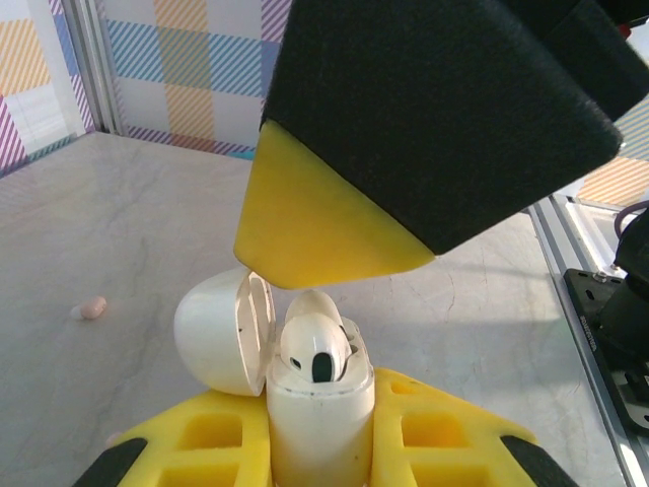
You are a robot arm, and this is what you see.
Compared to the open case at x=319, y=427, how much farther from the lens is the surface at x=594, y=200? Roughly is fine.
56 cm
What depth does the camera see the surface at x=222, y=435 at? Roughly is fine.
7 cm
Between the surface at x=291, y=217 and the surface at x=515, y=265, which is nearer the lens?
the surface at x=291, y=217
